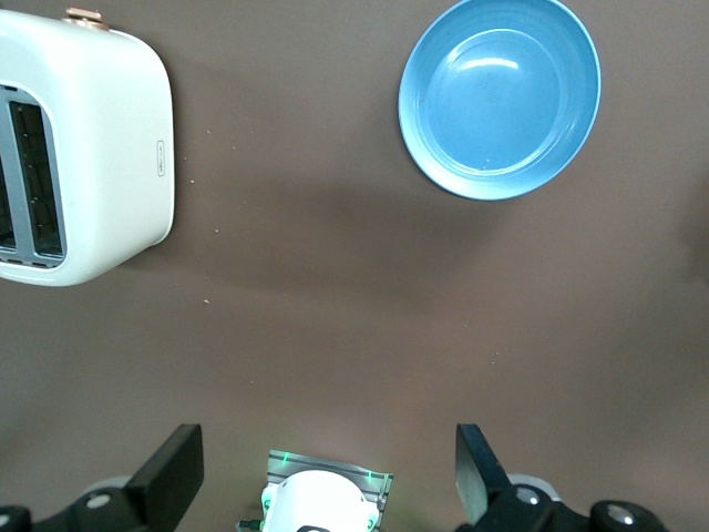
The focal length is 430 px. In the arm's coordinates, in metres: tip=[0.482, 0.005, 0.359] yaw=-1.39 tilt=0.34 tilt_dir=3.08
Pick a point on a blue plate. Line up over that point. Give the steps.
Blue plate: at (501, 91)
Going straight down, the gripper lands at: (374, 196)
Gap right in the picture ≈ 0.132 m
Gap up in the picture ≈ 0.112 m
Picture right, in the arm's axes = (cos(yaw), sin(yaw)) = (cos(-1.39), sin(-1.39)) = (0.180, -0.984)
Picture up, in the arm's axes = (-sin(yaw), cos(yaw)) = (0.984, 0.180)
Move = gap right · picture right + gap up · picture up = 0.132 · (0.180, -0.984) + 0.112 · (0.984, 0.180) = (0.134, -0.110) m
Target = tip + move = (0.482, 0.005) + (0.134, -0.110) = (0.616, -0.105) m
Distance to move = √(0.134² + (-0.110)²) = 0.173 m
Lined up before moving (within 0.02 m)? 0.173 ≥ 0.02, so no
